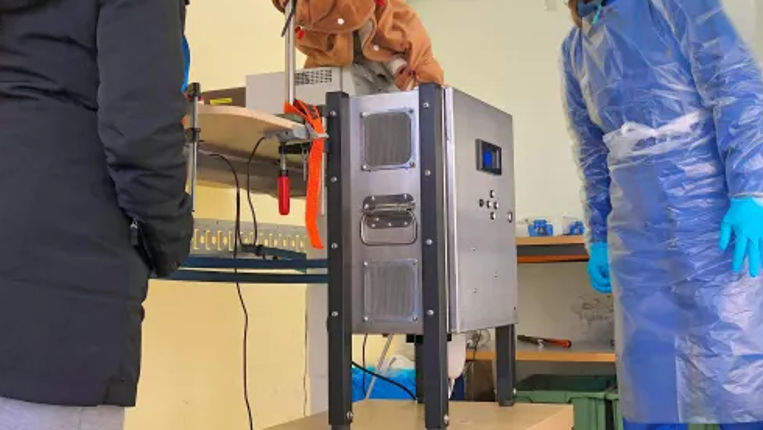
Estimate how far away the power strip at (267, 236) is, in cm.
220.7
